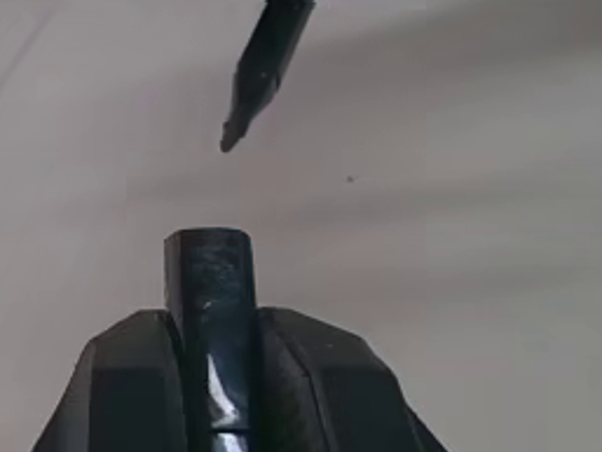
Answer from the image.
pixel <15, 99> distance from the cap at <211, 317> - 0.35 m
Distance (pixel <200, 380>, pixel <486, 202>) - 0.18 m
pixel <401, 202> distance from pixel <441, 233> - 0.02 m
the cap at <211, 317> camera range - 0.10 m
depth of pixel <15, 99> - 0.42 m
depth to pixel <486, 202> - 0.26 m
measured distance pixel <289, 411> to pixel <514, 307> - 0.15 m
